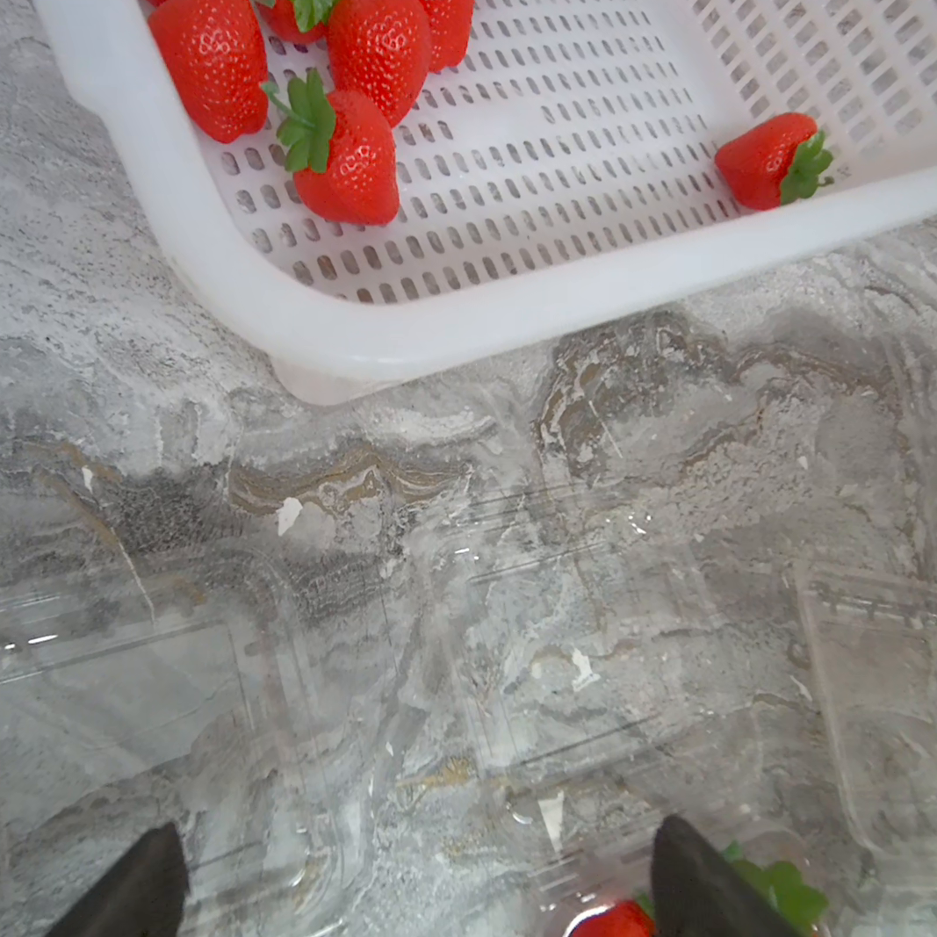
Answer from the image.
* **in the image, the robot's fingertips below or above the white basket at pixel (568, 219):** below
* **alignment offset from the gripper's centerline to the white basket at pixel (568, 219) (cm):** right: 6.7, up: 7.8
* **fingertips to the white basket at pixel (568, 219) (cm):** 24.6
